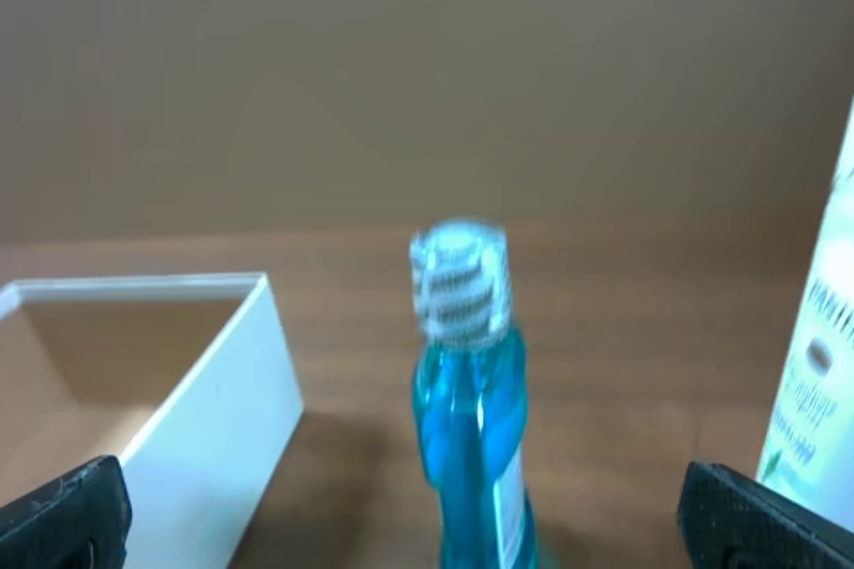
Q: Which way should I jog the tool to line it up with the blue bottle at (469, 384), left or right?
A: right
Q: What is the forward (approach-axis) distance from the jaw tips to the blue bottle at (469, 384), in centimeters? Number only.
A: 7.8
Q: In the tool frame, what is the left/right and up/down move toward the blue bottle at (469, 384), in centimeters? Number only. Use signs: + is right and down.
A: [1.6, 3.4]
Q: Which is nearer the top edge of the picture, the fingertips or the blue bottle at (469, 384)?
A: the blue bottle at (469, 384)
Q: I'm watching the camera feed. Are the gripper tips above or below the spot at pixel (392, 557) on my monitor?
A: above
